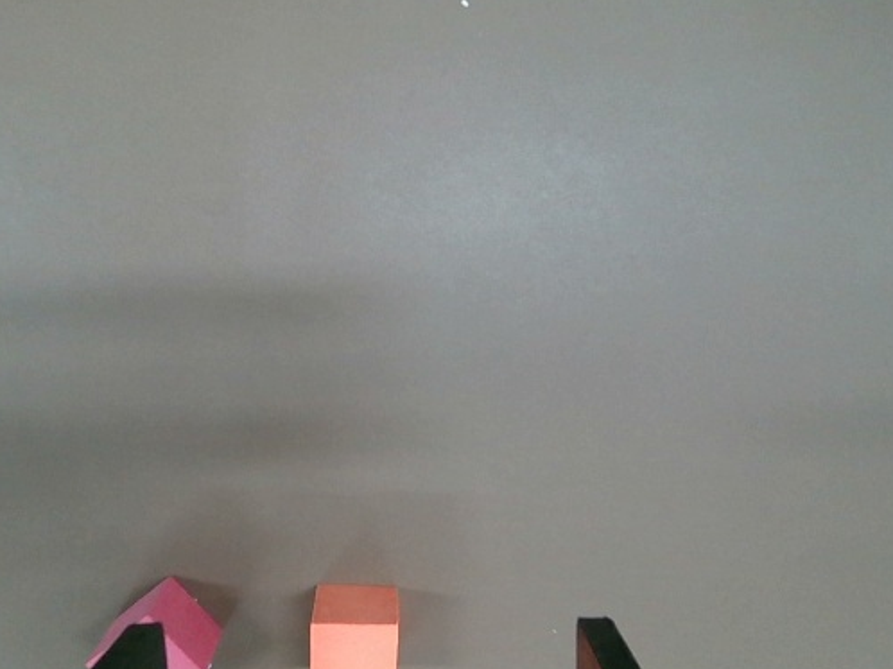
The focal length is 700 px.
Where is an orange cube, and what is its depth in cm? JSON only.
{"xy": [355, 617], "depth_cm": 49.2}
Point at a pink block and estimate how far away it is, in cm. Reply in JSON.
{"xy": [192, 635], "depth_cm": 50.1}
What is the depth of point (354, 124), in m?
0.470
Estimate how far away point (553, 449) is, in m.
0.523
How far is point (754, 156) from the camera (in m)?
0.487
